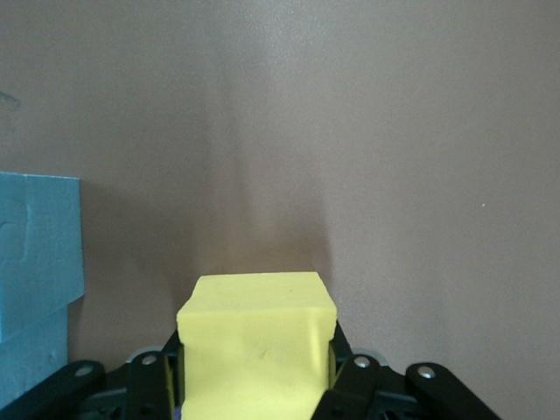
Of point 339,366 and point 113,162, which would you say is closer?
point 339,366

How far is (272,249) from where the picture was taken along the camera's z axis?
182 mm

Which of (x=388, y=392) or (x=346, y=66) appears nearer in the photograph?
(x=388, y=392)

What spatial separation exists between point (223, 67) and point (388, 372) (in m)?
0.16

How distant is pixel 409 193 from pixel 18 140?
0.673 ft

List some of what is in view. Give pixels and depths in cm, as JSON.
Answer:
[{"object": "yellow block", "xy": [256, 345], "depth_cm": 12.3}]

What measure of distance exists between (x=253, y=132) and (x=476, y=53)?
0.13 meters

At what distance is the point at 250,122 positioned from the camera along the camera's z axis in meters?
0.18

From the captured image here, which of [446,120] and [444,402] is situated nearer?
[444,402]

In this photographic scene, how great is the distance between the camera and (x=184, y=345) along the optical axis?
0.13 metres

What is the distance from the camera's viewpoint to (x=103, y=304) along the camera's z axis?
0.580 ft

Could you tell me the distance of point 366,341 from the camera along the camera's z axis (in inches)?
7.41

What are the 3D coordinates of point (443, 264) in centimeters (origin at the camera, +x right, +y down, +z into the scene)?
(9.0, 2.9, 18.9)

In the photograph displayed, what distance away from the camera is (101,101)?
0.17m

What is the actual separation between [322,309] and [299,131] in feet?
0.32

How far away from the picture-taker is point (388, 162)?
0.604 ft

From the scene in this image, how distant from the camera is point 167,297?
179 mm

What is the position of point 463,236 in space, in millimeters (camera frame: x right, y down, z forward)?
(101, 13, 189)
